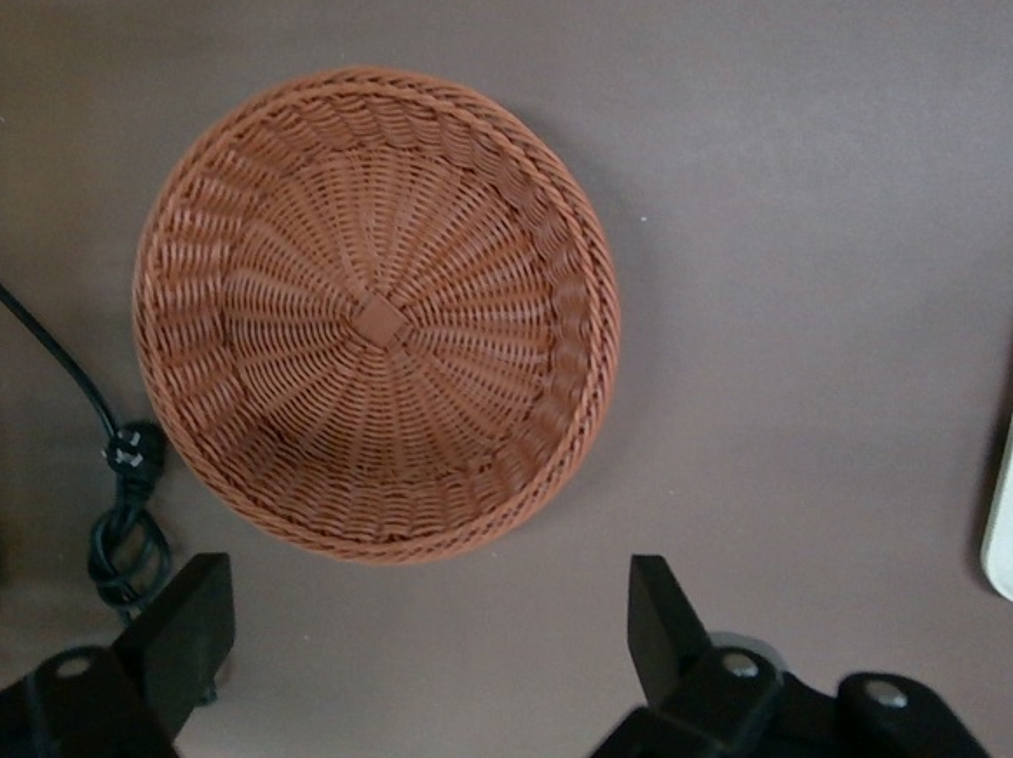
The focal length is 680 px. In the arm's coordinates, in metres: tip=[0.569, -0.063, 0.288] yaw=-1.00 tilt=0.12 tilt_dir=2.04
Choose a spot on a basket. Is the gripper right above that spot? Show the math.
Basket: pixel (377, 314)
Where the gripper would land: (515, 365)
Gap right in the picture ≈ -0.089 m
Gap up in the picture ≈ 0.033 m
Picture right, in the arm's axes = (cos(yaw), sin(yaw)) = (cos(-1.00), sin(-1.00)) = (0.540, -0.841)
Picture up, in the arm's axes = (-sin(yaw), cos(yaw)) = (0.841, 0.540)
Move = gap right · picture right + gap up · picture up = -0.089 · (0.540, -0.841) + 0.033 · (0.841, 0.540) = (-0.020, 0.093) m
Target = tip + move = (0.569, -0.063) + (-0.020, 0.093) = (0.549, 0.030) m
Length of the move = √((-0.020)² + 0.093²) = 0.095 m
Lined up (within 0.02 m)? 0.095 ≥ 0.02, so no
